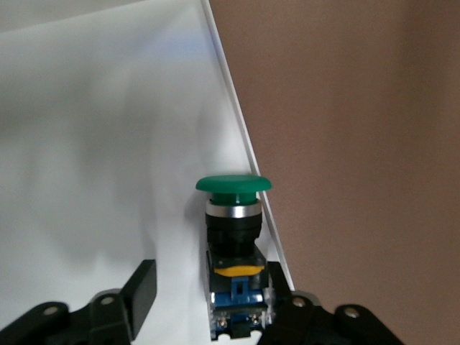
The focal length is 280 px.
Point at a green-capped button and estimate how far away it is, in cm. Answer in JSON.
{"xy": [231, 190], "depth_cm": 14.0}
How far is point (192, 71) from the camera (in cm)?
19.8
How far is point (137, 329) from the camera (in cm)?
12.5
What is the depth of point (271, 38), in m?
0.216
